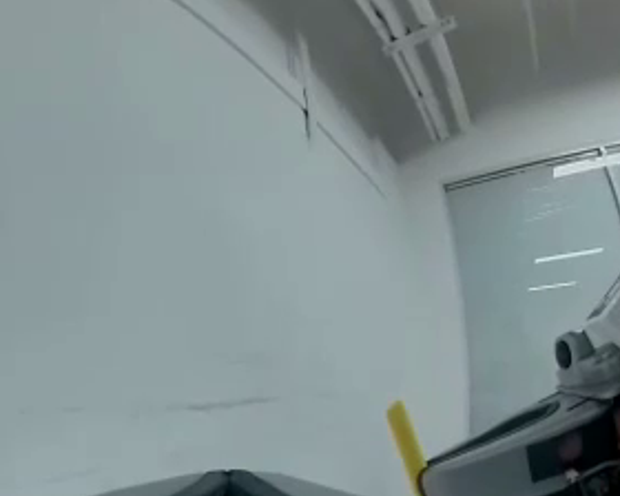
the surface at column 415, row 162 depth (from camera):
2.48 m.
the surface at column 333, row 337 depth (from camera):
1.11 m.
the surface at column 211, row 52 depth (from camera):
0.93 m.
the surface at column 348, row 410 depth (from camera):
1.10 m.
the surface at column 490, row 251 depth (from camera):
2.05 m.
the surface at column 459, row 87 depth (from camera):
2.01 m.
